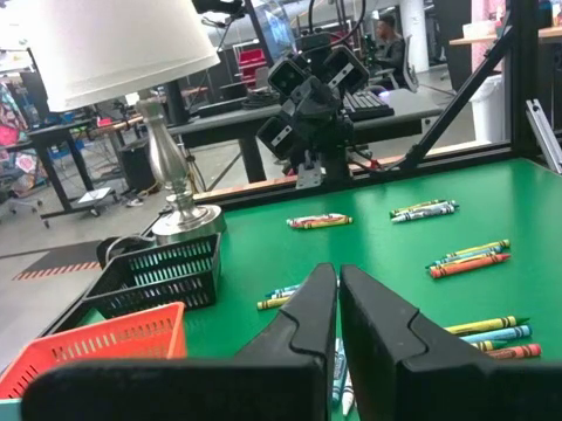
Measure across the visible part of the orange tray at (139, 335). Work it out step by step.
Physical size ≈ 15.6 cm
Edges: (4, 372), (182, 329)
Size in the image = √((182 - 4)² + (372 - 329)²) = 183 px
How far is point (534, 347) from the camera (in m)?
0.30
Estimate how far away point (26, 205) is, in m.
4.91
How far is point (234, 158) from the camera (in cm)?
483.6
